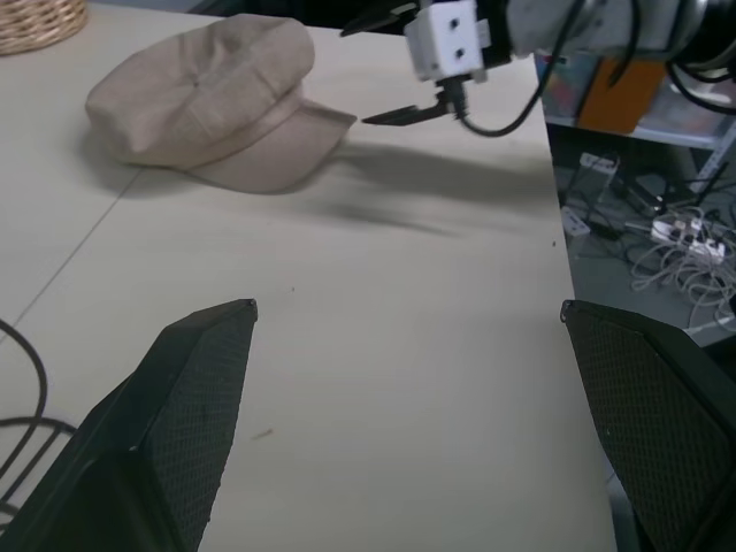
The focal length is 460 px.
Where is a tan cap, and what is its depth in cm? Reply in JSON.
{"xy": [208, 104], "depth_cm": 38.3}
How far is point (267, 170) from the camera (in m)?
0.412
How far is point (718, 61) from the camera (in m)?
0.314
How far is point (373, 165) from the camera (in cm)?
43.3
